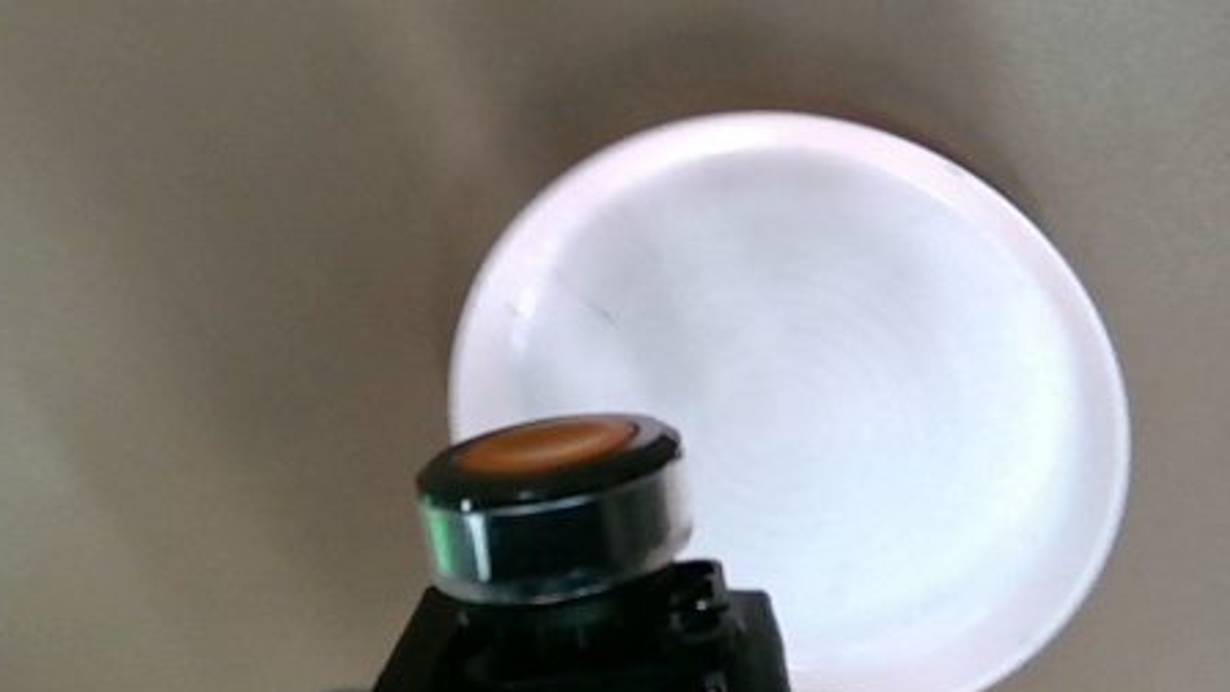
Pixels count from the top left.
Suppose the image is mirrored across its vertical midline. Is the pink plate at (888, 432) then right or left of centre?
left
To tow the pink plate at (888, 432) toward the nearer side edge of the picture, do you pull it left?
no
